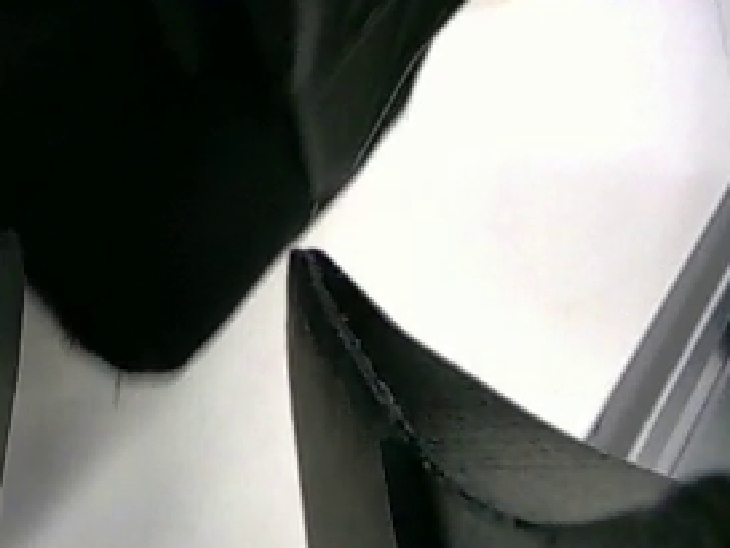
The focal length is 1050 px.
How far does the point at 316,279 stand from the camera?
5.11 inches

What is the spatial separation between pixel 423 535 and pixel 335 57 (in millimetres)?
122

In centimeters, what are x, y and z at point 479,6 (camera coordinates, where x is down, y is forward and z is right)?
(-7.9, 31.0, 3.3)

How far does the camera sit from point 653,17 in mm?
378

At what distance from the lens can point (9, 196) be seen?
0.623 ft

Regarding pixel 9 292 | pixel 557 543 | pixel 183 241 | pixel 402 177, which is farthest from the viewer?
pixel 402 177

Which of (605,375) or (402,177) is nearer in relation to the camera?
(402,177)

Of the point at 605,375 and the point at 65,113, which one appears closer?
the point at 65,113

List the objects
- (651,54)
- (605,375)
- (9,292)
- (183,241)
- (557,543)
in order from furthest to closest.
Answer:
(651,54), (605,375), (183,241), (9,292), (557,543)

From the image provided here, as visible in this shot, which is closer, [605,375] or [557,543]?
[557,543]

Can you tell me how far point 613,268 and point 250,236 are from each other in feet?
0.562

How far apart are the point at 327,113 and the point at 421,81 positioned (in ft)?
0.348

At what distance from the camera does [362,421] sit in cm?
9.0

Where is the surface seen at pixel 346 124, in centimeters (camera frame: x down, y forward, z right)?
(-2.8, 19.4, -0.4)

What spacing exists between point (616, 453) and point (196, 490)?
147 millimetres

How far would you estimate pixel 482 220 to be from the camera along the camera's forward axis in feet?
0.975

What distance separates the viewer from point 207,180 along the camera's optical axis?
0.642 ft

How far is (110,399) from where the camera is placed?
0.209 m

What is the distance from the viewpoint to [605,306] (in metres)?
0.332

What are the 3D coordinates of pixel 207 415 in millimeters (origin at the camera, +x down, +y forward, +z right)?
(30, 225, -34)

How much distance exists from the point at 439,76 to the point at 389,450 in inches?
8.74

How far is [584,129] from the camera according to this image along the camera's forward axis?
33.8 centimetres

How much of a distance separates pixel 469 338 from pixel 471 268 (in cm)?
1.9
